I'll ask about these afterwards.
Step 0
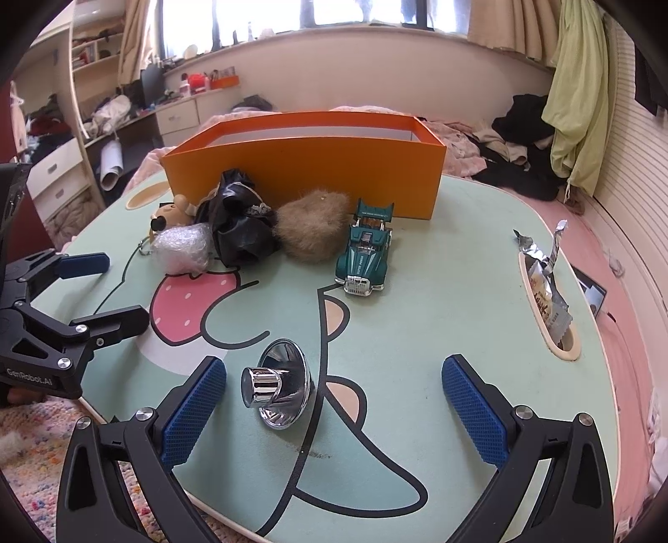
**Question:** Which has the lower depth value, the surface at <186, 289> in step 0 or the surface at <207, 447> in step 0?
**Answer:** surface at <207, 447> in step 0

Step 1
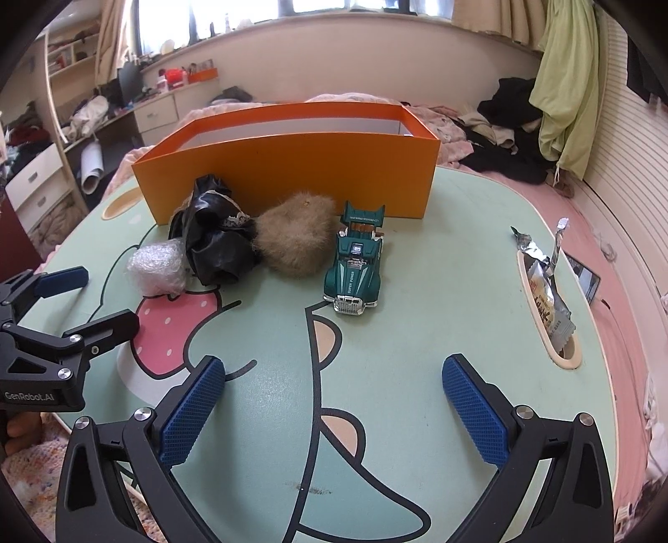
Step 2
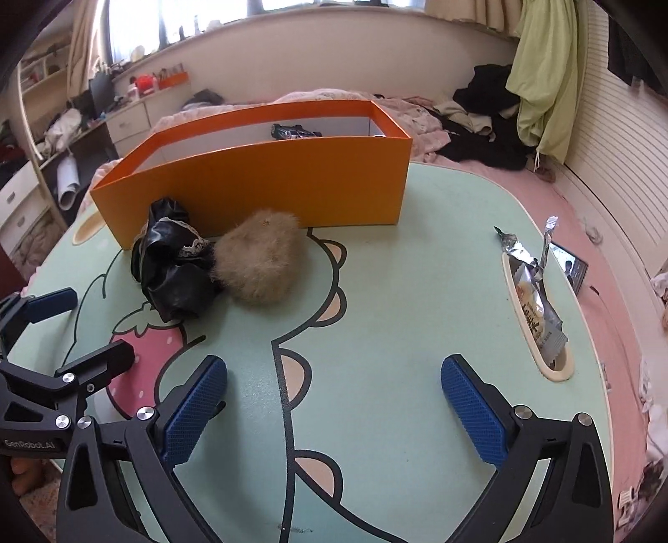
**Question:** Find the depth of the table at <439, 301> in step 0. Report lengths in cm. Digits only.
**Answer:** 15.2

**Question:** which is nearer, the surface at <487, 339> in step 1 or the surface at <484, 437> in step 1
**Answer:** surface at <484, 437> in step 1

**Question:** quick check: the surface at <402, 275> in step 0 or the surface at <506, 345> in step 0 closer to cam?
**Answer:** surface at <506, 345> in step 0

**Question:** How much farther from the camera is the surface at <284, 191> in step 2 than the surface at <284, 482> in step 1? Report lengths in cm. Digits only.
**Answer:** 8.3

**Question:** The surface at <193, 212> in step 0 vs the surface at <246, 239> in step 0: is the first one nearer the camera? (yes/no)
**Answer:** no

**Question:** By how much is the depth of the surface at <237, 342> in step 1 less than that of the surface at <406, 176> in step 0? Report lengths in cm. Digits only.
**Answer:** 4.0

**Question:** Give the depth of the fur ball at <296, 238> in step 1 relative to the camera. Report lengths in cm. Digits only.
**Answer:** 14.4

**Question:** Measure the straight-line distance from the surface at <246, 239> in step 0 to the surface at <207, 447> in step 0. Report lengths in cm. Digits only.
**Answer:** 11.7

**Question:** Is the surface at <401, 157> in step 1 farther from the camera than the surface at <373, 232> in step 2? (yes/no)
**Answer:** no

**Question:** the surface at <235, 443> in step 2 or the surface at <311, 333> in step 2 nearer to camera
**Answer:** surface at <235, 443> in step 2

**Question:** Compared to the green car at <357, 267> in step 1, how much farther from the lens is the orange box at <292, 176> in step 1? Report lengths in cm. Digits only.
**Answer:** 3.4

